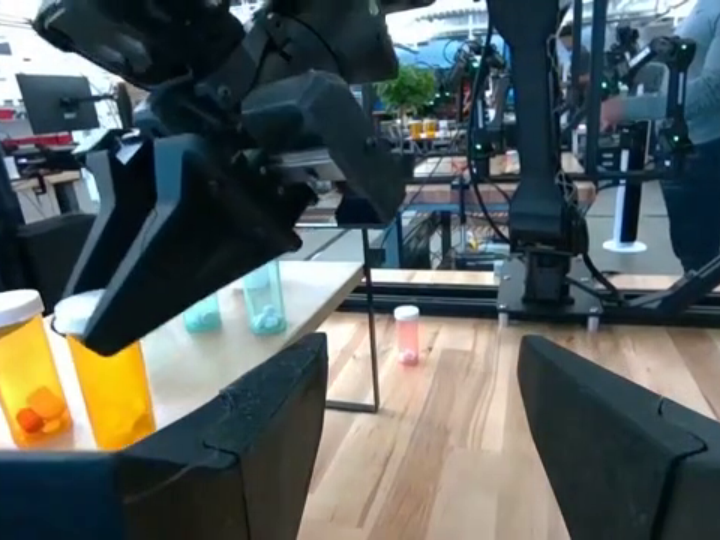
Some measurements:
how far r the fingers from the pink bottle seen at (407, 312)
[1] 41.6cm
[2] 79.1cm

1

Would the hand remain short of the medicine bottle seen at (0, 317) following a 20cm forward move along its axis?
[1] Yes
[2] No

2

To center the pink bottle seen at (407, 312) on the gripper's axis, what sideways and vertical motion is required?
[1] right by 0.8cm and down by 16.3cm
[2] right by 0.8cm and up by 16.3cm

1

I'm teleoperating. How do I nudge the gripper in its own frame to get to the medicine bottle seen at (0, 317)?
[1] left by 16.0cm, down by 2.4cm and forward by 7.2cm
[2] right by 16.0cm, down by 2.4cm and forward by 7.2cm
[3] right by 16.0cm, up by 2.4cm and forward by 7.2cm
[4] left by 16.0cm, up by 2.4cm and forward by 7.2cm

1

